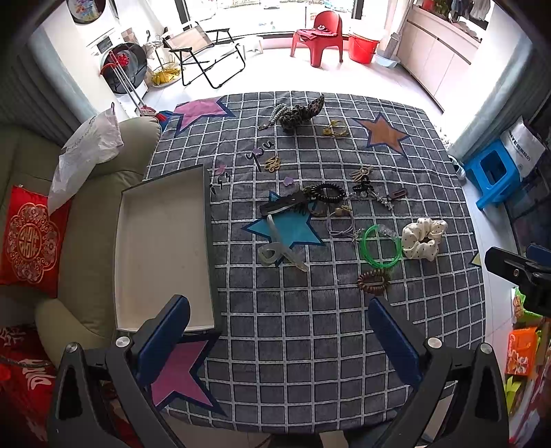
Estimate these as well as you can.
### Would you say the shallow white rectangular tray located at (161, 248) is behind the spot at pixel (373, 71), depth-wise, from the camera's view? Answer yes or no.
No

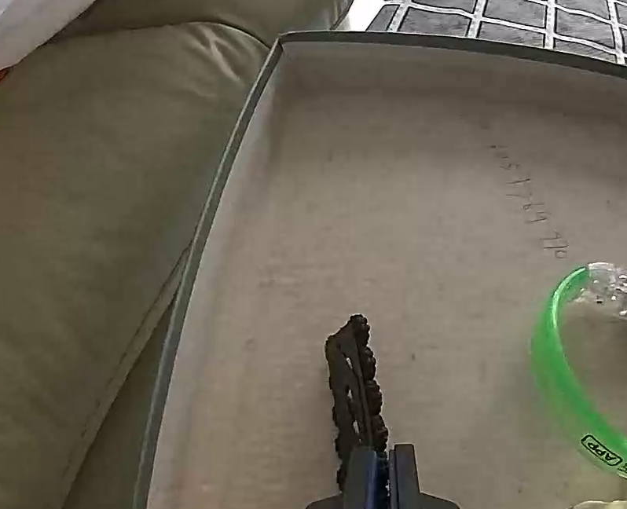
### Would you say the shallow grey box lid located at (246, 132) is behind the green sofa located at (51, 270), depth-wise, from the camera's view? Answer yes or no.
No

